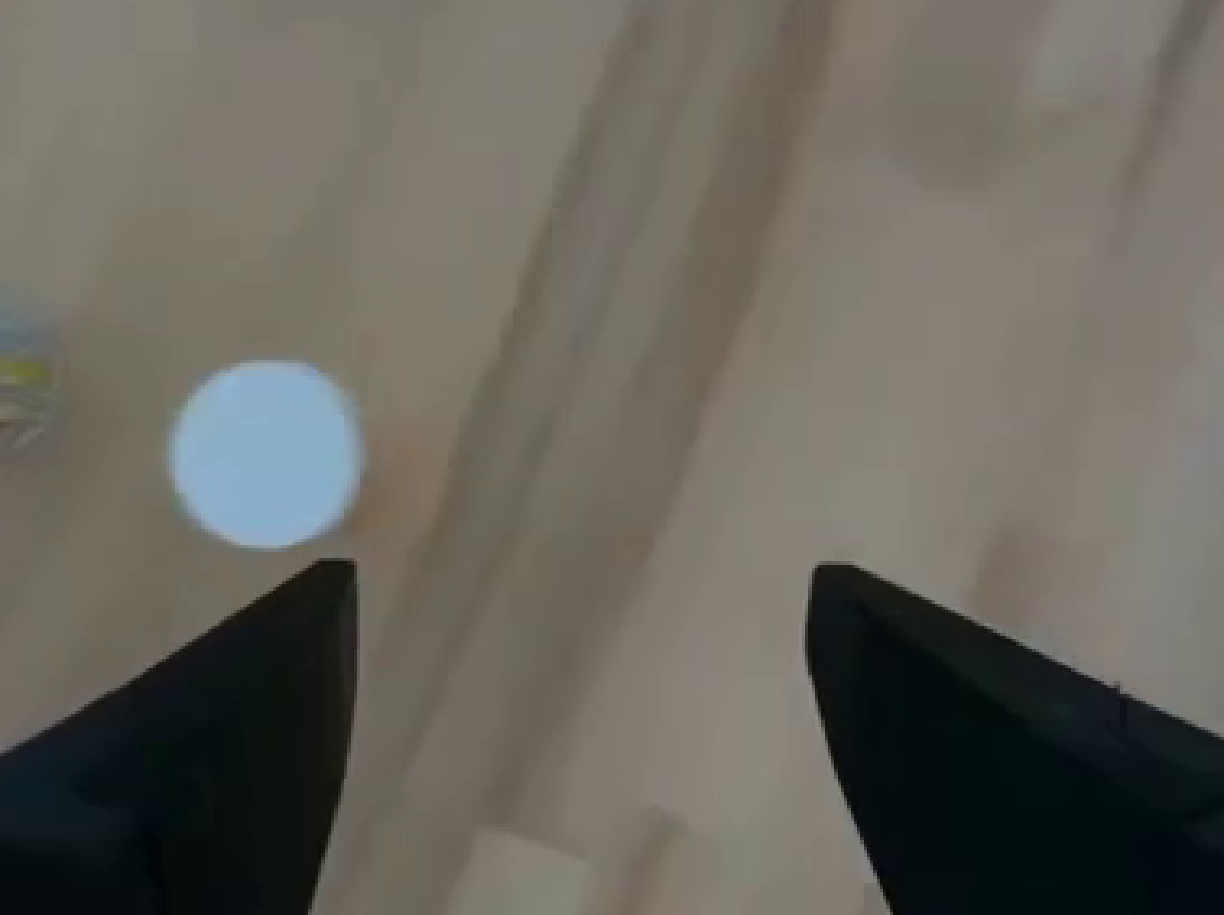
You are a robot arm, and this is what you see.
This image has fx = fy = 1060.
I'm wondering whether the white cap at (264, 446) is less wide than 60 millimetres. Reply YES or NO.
YES
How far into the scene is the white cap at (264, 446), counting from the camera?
About 249 millimetres
